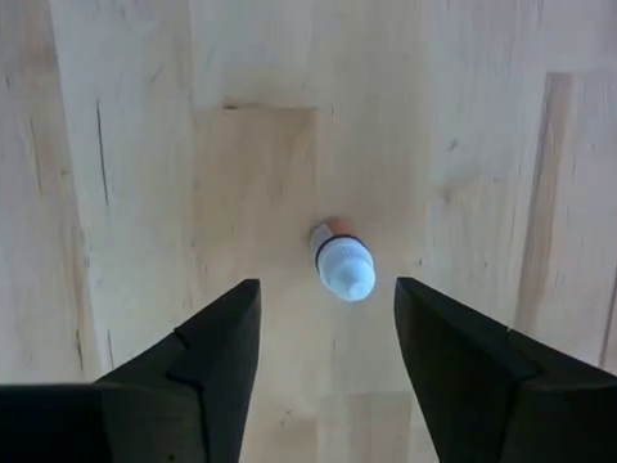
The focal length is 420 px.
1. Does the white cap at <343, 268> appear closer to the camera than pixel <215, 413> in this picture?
No
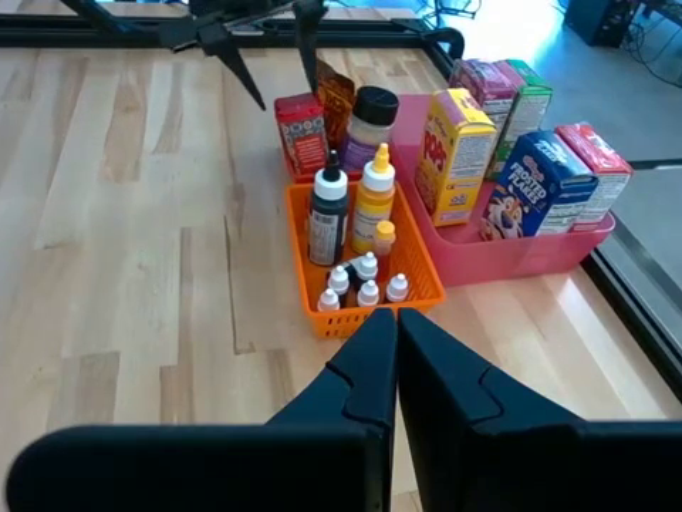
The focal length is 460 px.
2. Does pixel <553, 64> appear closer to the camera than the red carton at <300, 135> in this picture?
No
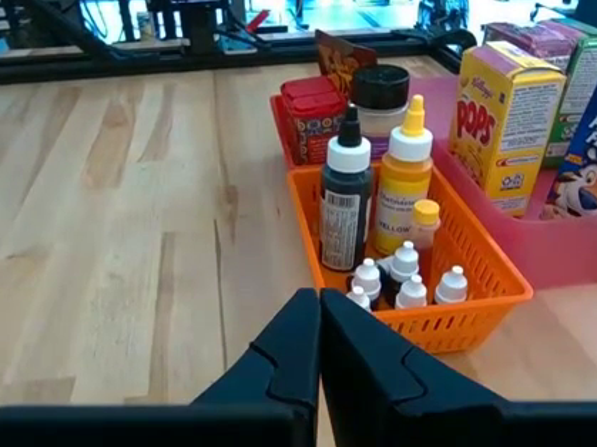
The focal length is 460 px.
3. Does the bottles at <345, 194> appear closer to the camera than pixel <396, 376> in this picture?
No
